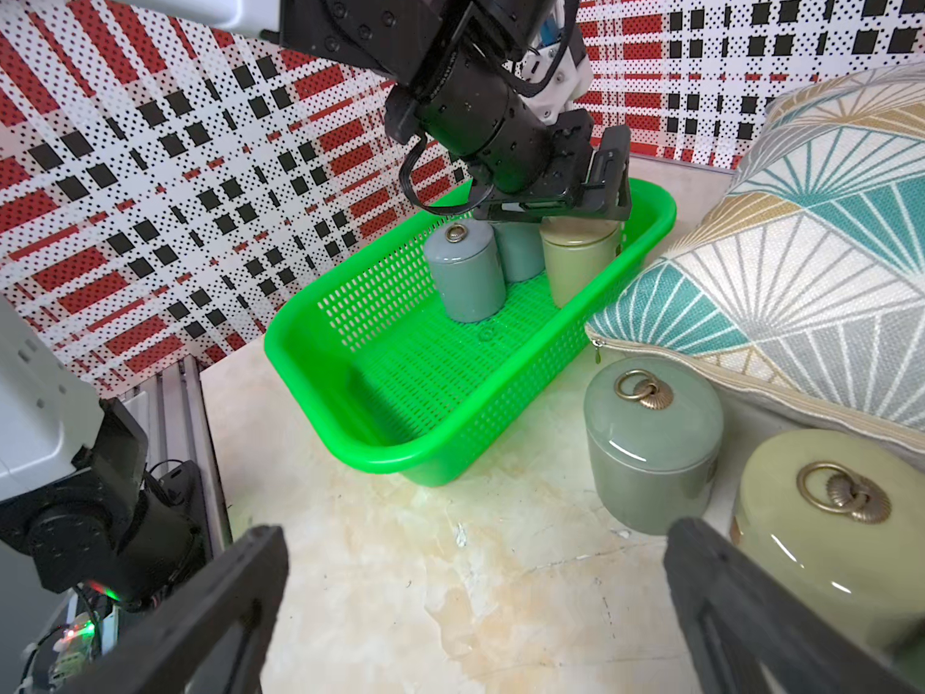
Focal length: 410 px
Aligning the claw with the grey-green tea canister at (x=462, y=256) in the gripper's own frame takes 1.0 cm to the left and 4.5 cm down.
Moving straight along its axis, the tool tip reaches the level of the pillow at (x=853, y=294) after 13.6 cm.
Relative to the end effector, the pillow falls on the right.
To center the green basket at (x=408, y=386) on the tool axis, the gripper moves 6.6 cm to the left and 16.4 cm down.
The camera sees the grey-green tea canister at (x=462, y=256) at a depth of 42.1 cm.
